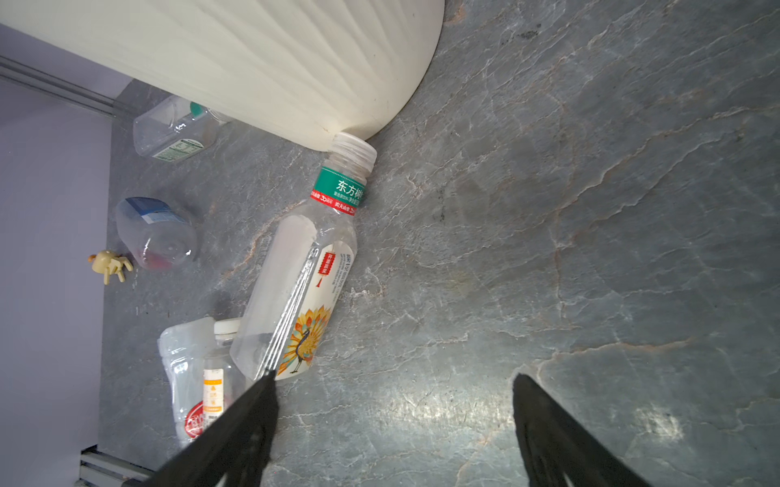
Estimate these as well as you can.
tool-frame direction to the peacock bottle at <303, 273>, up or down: down
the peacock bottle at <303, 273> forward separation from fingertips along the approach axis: 11.9 centimeters
